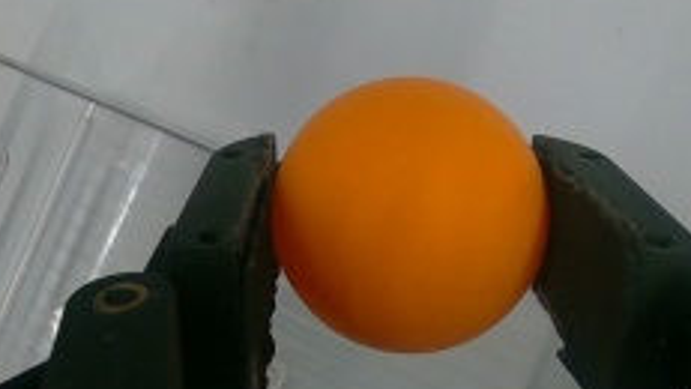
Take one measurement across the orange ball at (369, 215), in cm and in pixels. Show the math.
Physical size: about 3.5 cm
Edges: (273, 215), (545, 215)
Size in pixels = 545 - 273 = 272 px
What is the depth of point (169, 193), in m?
0.289
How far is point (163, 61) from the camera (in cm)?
29.7
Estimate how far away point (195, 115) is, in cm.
29.1
